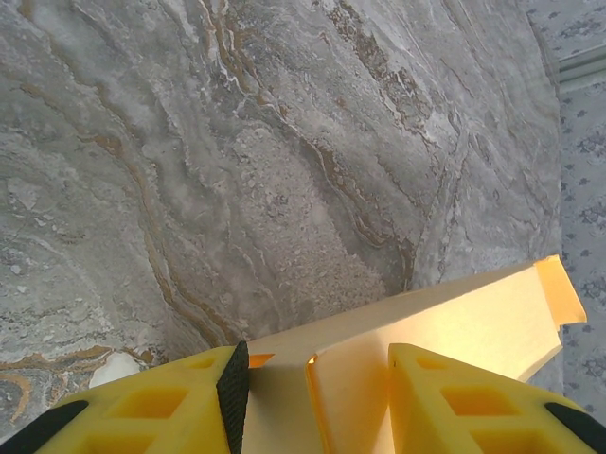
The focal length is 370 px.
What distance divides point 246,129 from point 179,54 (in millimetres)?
44

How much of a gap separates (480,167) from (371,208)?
0.586 ft

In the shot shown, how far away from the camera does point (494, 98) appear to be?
397mm

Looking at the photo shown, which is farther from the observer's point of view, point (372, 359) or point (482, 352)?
point (482, 352)

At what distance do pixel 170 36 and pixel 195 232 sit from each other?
0.09m

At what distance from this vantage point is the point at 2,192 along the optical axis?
0.12 m

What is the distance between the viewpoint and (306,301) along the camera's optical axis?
0.681ft

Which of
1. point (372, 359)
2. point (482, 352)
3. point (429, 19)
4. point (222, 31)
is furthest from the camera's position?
point (429, 19)

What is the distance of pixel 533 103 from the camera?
0.48 meters

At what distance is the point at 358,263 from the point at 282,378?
160 mm

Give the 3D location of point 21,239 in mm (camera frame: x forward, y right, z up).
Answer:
(125, -97, -4)

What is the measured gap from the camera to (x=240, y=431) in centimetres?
8.6

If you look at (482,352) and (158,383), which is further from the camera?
(482,352)

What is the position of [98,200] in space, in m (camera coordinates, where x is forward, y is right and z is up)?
(0.141, -0.080, 0.010)

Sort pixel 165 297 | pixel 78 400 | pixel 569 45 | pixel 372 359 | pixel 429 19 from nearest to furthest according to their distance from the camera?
1. pixel 78 400
2. pixel 372 359
3. pixel 165 297
4. pixel 429 19
5. pixel 569 45

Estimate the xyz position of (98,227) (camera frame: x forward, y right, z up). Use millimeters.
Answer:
(140, -80, 0)

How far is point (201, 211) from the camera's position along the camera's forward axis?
169 mm

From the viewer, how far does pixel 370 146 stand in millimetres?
252

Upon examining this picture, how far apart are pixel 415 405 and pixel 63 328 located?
0.12 meters

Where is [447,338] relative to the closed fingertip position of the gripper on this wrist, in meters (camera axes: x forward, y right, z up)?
(0.021, 0.042, 0.001)

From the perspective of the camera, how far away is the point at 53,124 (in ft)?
0.43

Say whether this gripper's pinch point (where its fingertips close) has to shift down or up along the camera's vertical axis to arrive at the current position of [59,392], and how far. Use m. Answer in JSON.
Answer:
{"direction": "down", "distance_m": 0.023}

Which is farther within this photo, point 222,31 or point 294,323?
point 294,323

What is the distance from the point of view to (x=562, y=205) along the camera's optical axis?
1.973 feet

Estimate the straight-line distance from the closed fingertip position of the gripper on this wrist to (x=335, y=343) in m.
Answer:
0.01

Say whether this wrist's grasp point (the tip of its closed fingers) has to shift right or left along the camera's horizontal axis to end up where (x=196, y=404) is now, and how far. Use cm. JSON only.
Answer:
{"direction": "left", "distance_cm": 2.0}

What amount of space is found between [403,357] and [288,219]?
0.425ft
